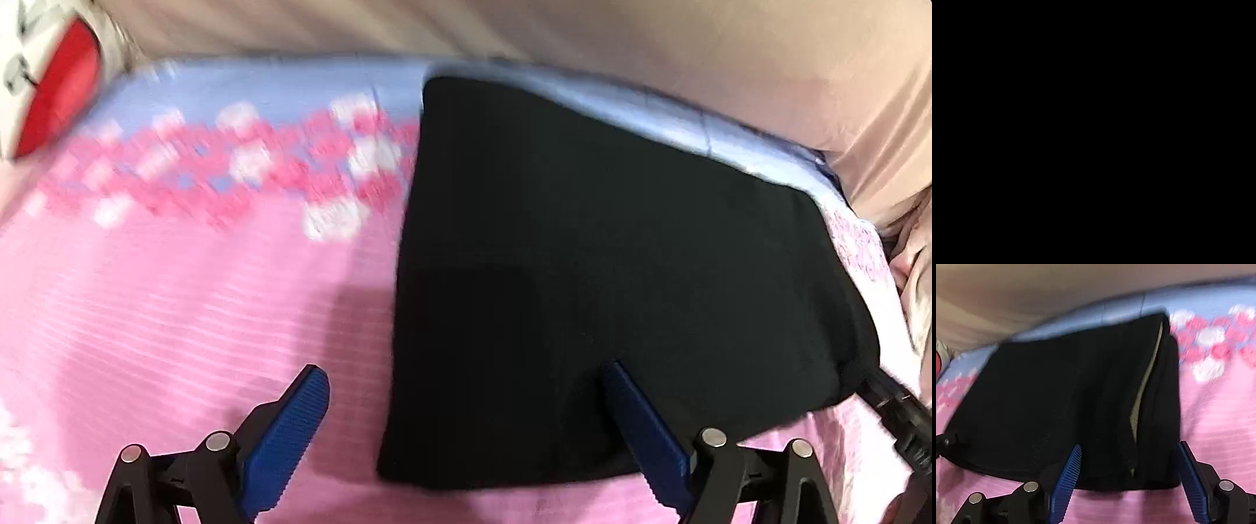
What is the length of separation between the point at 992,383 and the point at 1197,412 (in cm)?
25.5

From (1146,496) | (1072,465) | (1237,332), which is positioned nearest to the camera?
(1072,465)

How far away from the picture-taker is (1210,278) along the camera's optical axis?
0.265m

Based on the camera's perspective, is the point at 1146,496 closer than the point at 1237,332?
Yes

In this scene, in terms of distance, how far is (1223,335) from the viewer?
202 millimetres

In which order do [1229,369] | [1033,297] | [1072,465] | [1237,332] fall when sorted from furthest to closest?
[1033,297], [1237,332], [1229,369], [1072,465]

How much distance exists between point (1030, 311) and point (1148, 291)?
0.239m

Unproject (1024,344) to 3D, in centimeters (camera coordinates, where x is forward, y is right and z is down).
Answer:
(27.8, -10.6, -7.1)

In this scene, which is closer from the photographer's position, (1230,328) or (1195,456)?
(1195,456)

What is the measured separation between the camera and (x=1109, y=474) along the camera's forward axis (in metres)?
0.133

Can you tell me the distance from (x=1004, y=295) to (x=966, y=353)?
1.278 feet

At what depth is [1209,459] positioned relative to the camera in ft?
0.415

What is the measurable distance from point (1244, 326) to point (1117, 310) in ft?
0.681

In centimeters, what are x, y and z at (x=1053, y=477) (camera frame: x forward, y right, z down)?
(8.6, -2.1, 3.8)

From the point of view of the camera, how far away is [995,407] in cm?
22.3

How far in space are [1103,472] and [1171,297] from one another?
296 millimetres

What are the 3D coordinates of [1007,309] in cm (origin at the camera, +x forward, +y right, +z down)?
(37.1, -19.4, -17.5)

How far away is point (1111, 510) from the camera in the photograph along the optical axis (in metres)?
0.130

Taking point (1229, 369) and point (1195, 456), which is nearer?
point (1195, 456)

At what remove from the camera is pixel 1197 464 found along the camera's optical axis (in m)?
0.084

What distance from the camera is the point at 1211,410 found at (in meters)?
0.151

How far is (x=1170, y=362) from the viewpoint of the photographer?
0.581ft

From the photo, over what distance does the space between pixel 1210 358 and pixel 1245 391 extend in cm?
5.7
